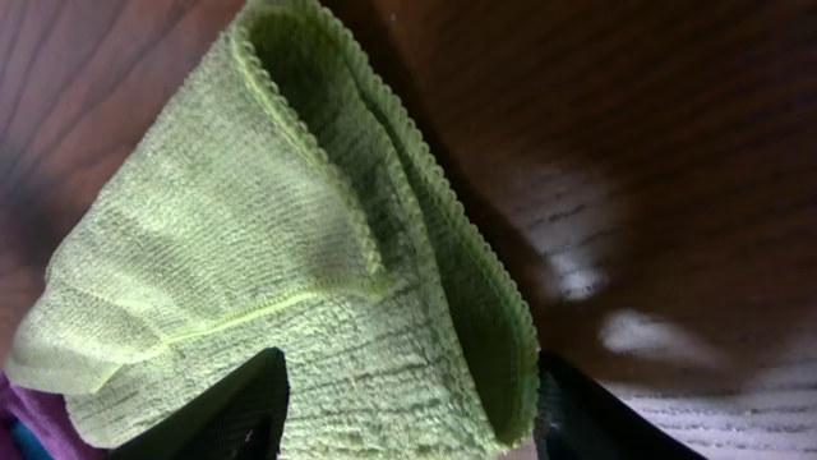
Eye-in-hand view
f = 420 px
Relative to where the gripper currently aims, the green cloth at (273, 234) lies 1.3 in left and 1.0 in up.
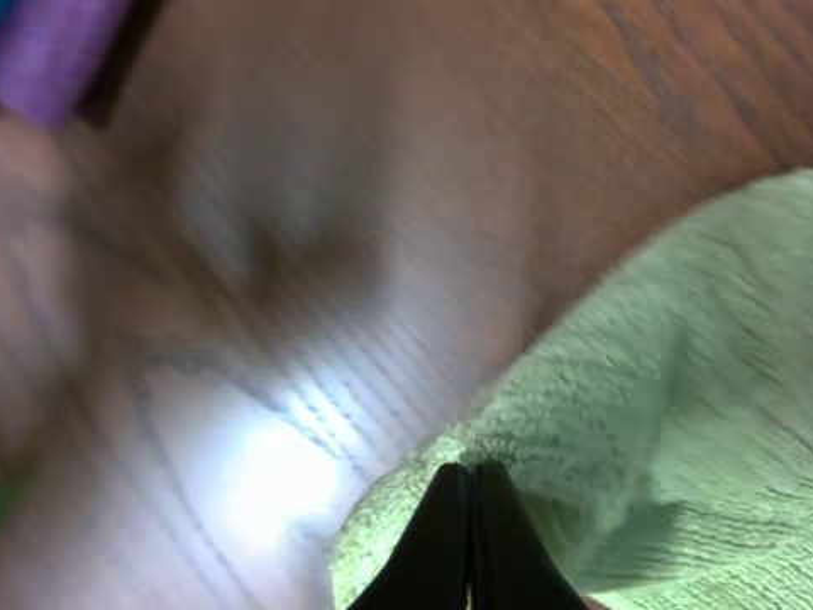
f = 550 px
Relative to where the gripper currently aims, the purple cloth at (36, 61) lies 6.4 in left and 2.7 in up.
